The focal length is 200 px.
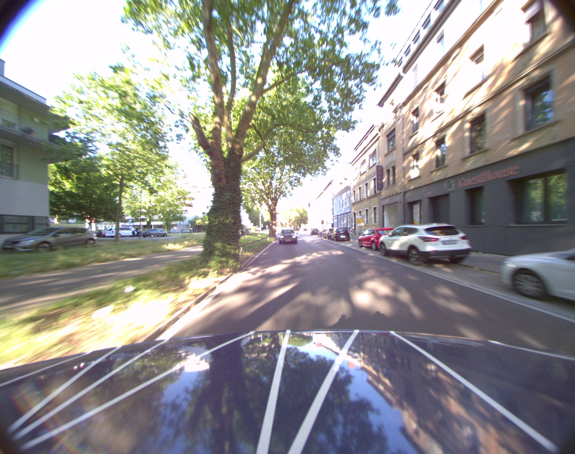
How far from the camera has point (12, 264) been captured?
22.6 feet

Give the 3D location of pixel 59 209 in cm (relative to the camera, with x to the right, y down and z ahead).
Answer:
(-2274, -197, 2007)

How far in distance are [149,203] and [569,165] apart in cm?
5188

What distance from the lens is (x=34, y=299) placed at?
4.15 meters

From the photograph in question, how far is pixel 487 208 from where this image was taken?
31.8 feet

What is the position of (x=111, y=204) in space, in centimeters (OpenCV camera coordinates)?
(-1945, -275, 2220)

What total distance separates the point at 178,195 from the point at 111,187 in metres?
28.6

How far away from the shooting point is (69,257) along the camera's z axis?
319 inches

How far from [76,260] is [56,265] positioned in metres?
1.69

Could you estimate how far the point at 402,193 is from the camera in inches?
655

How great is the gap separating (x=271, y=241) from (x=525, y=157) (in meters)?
18.9

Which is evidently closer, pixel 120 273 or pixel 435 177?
pixel 120 273

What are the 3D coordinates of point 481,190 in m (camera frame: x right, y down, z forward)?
(9.95, -1.98, 10.43)

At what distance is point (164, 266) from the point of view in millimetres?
7916

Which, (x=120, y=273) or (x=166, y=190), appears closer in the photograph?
(x=120, y=273)

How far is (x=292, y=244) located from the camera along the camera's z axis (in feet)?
62.3

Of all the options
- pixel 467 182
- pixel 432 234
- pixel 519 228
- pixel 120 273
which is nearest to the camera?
pixel 120 273

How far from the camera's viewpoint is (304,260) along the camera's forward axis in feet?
33.0

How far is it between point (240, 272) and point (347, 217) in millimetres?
29618

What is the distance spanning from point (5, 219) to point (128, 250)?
1252cm

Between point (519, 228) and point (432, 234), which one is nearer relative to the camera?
point (432, 234)

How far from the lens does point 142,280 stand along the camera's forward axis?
5613 millimetres

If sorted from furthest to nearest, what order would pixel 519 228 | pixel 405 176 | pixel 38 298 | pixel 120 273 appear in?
pixel 405 176 → pixel 519 228 → pixel 120 273 → pixel 38 298
